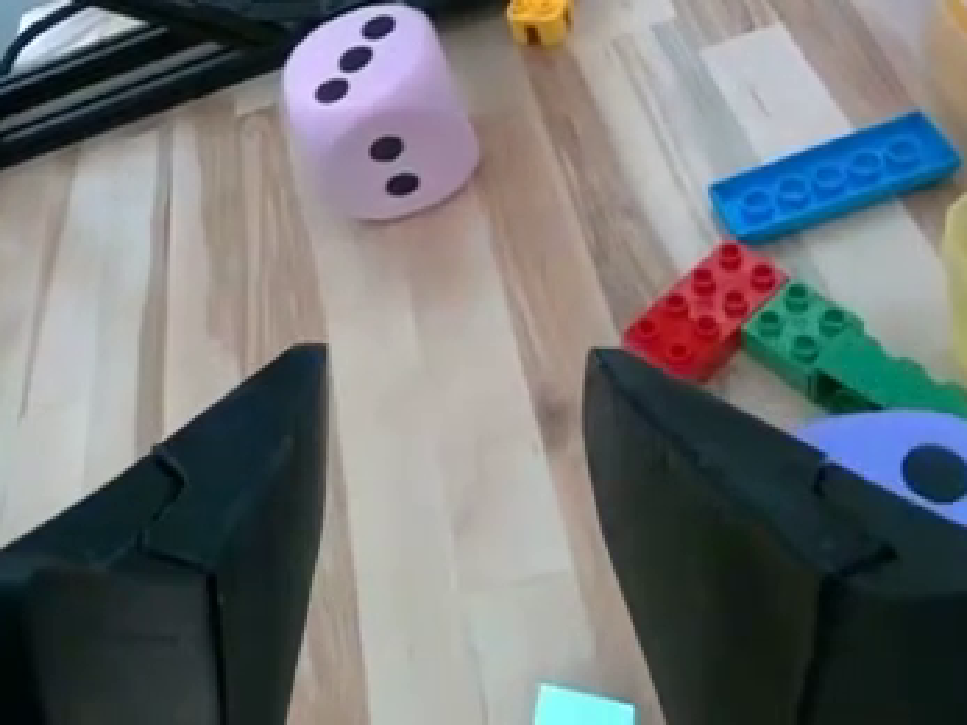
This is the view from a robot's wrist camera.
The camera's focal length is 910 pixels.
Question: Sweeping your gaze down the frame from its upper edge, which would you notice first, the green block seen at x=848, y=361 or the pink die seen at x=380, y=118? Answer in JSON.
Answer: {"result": "the pink die"}

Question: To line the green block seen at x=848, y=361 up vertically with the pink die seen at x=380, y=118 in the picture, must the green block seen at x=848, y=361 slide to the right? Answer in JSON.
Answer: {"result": "no"}

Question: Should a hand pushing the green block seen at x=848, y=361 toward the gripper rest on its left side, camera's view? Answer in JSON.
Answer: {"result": "no"}

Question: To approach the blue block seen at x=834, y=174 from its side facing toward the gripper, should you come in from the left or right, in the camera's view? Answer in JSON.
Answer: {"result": "left"}

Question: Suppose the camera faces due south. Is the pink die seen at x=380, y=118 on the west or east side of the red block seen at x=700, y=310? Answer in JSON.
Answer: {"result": "east"}

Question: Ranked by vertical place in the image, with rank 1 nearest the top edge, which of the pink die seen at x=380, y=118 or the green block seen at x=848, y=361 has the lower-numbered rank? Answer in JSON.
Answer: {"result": "the pink die"}

